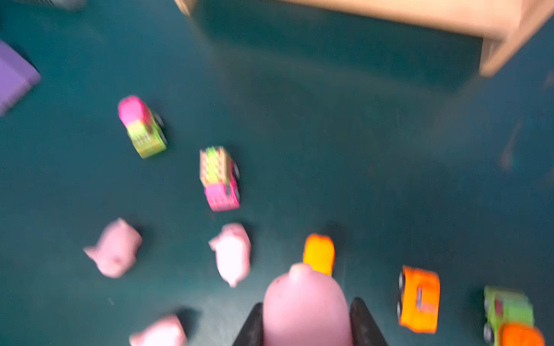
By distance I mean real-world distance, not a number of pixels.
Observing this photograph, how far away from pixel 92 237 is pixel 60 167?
0.095 meters

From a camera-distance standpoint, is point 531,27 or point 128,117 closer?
point 531,27

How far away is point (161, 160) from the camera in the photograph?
0.310 m

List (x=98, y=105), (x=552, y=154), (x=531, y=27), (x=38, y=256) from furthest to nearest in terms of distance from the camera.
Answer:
(x=98, y=105) > (x=38, y=256) > (x=552, y=154) > (x=531, y=27)

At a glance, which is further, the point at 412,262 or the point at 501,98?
the point at 501,98

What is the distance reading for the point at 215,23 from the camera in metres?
0.346

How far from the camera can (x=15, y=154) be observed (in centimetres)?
34.7

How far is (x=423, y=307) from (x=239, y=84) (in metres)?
0.286

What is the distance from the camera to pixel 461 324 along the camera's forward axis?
8.46 inches

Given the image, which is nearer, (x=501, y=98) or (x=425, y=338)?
(x=425, y=338)

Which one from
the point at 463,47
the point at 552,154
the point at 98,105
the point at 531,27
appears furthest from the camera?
the point at 98,105

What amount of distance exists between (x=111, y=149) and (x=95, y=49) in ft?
0.478

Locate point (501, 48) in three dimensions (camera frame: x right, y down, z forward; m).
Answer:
(0.223, -0.116, 0.230)

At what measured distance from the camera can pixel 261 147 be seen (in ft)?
0.955

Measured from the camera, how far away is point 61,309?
288 mm

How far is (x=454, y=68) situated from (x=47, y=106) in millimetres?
503

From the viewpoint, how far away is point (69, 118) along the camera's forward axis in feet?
1.141

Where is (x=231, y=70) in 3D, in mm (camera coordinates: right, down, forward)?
(-55, -120, 323)

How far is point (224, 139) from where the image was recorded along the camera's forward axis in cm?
30.2

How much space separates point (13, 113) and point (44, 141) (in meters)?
0.067

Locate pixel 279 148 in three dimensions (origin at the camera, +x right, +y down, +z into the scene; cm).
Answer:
(0.4, -2.7, 28.7)

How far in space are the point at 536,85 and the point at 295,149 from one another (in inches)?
10.65

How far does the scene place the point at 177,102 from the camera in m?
0.326
